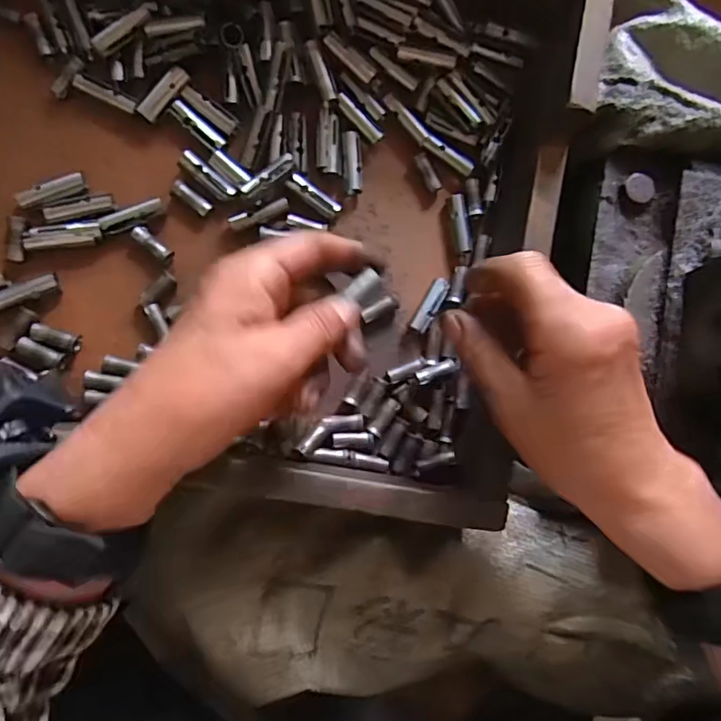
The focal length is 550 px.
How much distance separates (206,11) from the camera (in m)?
0.309

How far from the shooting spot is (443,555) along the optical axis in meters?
0.341

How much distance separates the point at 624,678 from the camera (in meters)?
0.367

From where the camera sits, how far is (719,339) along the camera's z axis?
0.283 meters

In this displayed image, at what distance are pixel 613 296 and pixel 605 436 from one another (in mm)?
138

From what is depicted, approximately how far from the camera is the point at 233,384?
21.0 cm

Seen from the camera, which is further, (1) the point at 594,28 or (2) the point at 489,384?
(1) the point at 594,28

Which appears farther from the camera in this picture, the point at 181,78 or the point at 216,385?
the point at 181,78

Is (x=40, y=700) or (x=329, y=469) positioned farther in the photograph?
(x=329, y=469)

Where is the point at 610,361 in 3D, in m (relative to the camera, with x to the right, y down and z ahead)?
(0.102, 0.000, 0.225)

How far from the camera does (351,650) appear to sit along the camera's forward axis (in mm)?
336

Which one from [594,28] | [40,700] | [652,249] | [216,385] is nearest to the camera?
[216,385]

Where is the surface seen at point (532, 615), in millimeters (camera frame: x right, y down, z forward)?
(104, 154, 335)

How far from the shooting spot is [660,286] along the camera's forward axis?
1.078 ft

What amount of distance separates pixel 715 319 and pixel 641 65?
0.167 metres

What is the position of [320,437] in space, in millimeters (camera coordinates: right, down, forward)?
(-24, 45, 326)

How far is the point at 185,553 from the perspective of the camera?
310mm

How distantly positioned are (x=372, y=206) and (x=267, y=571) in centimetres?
23.3

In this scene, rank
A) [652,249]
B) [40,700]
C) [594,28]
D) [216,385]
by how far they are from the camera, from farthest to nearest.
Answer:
[652,249], [594,28], [40,700], [216,385]

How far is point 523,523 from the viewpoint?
0.349 metres

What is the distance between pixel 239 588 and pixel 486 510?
14.9cm

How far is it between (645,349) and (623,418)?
11.6cm

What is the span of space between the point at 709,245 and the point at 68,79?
383 millimetres
